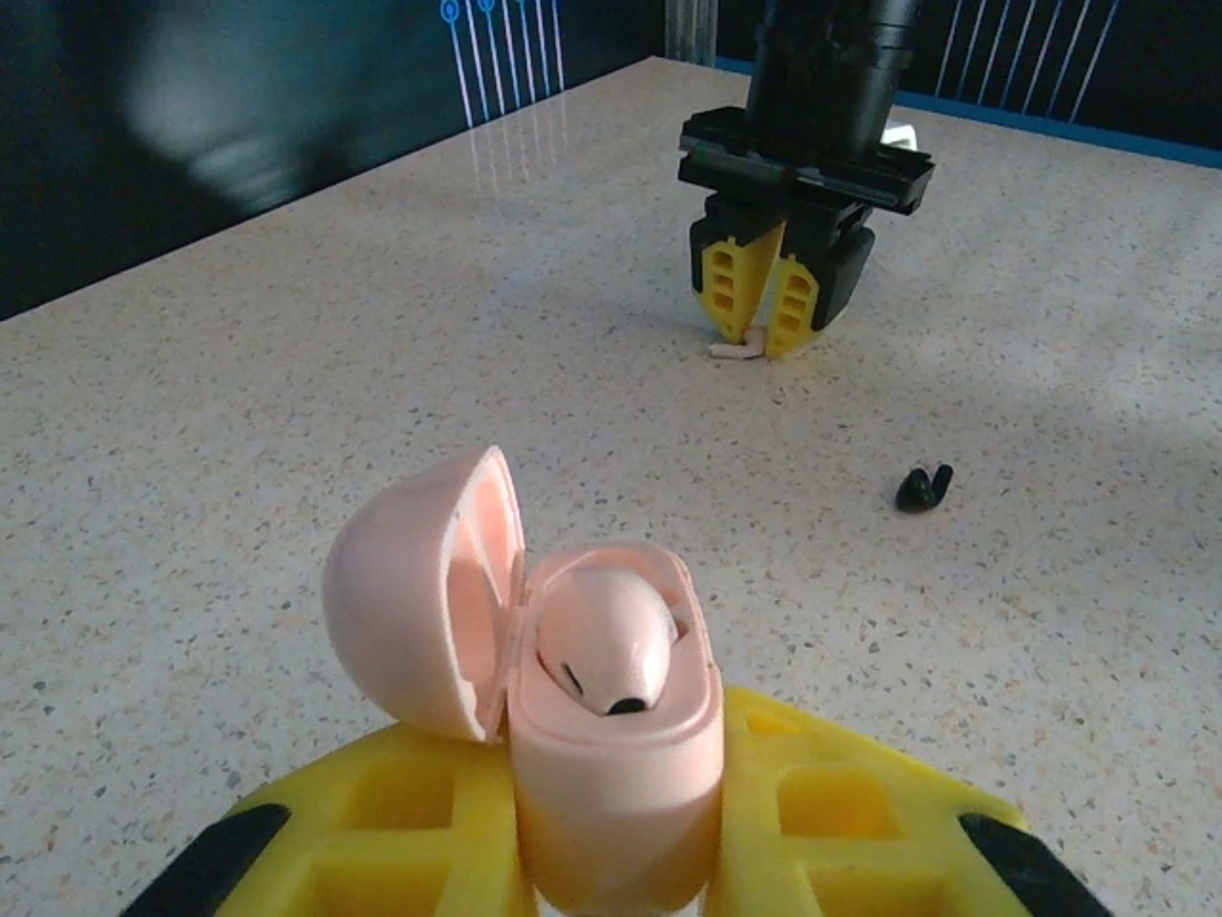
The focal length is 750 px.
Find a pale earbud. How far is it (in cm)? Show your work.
Pixel: (608, 631)
Edges: (539, 640), (674, 640)
Size in pixels = 674 - 539 = 135 px
True size ≈ 1.3 cm
Depth = focal length * true size / size in pixels = 750 * 1.3 / 135 = 7.2 cm
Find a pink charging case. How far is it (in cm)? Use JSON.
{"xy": [430, 597], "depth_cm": 6.1}
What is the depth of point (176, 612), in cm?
26.5
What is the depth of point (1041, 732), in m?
0.22
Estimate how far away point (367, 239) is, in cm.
47.2
